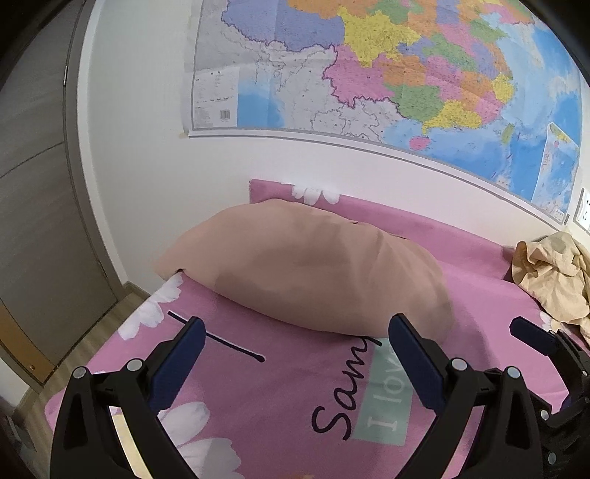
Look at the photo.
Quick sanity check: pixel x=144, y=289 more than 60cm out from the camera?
Yes.
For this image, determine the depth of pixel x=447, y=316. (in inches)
7.8in.
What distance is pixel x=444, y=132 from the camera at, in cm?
27.5cm.
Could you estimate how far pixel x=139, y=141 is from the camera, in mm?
485mm.
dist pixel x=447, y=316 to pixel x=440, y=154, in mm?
267mm.
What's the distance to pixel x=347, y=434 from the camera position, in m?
0.132m.
